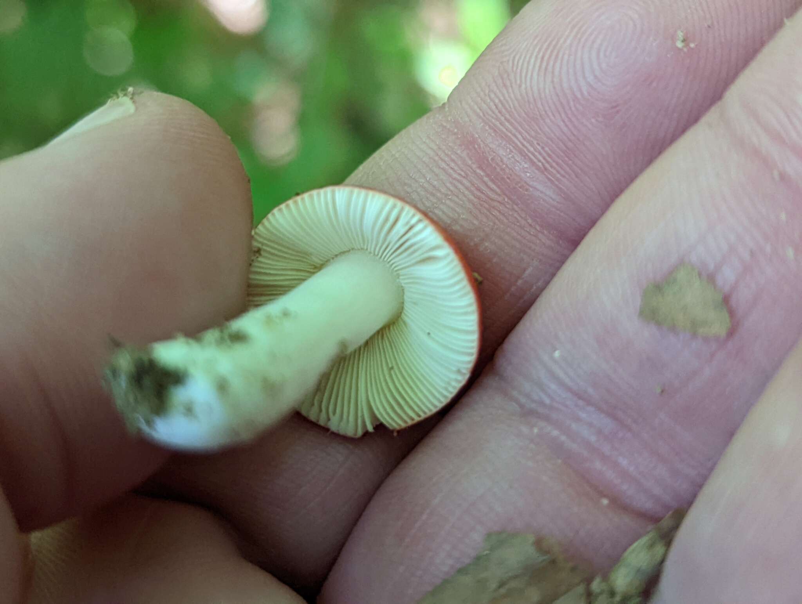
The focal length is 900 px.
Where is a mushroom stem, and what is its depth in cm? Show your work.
Position in the image: (254, 358)
Endpoints: (127, 423), (398, 283)
Apparent size = √((398 - 127)² + (423 - 283)²) = 305 px
Actual size ≈ 2.1 cm
Depth = focal length · actual size / apparent size = 900 · 2.1 / 305 = 6.2 cm
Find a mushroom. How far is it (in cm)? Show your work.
Position in the image: (317, 330)
Endpoints: (124, 417), (464, 263)
Apparent size = √((464 - 124)² + (417 - 263)²) = 373 px
Actual size ≈ 2.9 cm
Depth = focal length · actual size / apparent size = 900 · 2.9 / 373 = 7.0 cm
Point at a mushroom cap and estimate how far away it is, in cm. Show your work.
Position in the image: (404, 342)
Endpoints: (315, 191), (436, 410)
Apparent size = √((436 - 315)² + (410 - 191)²) = 250 px
Actual size ≈ 2.1 cm
Depth = focal length · actual size / apparent size = 900 · 2.1 / 250 = 7.6 cm
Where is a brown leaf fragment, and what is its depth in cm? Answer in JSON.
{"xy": [687, 304], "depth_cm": 6.7}
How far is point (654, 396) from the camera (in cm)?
7.0
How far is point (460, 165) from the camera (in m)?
0.080
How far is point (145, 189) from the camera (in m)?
0.065
